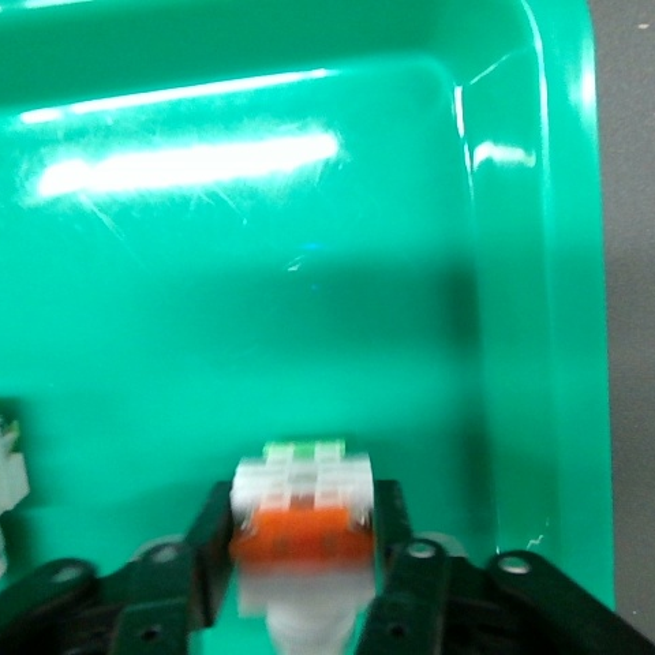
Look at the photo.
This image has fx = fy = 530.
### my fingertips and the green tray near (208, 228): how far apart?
3.8 in

